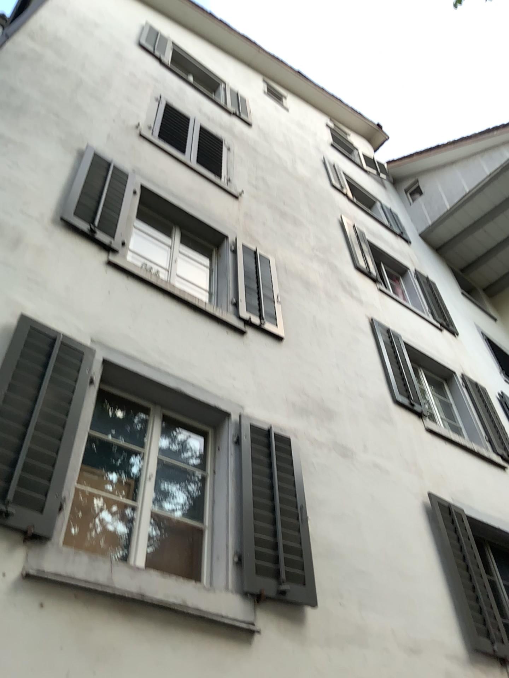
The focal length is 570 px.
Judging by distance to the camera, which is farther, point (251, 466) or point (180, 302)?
point (180, 302)

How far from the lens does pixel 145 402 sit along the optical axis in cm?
421

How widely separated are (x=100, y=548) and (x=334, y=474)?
2075mm

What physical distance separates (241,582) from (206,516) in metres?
0.52

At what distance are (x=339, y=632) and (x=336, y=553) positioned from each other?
1.92ft

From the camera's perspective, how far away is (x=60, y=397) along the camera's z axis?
3.44m

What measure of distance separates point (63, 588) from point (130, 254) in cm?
287

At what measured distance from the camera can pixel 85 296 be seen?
422 centimetres

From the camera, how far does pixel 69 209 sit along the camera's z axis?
4.73 metres

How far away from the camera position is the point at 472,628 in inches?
181

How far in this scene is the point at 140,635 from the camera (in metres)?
2.92

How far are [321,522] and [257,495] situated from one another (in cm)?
62

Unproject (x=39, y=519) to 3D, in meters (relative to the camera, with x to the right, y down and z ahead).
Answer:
(-1.12, 0.94, 2.93)

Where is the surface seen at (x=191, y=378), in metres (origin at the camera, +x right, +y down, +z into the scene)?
(-0.50, 0.32, 4.39)

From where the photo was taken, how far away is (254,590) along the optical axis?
351 cm

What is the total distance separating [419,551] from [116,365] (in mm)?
3005

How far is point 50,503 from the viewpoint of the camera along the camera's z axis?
118 inches

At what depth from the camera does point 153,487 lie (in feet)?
12.4

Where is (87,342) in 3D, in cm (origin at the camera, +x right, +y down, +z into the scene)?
(-117, 3, 394)
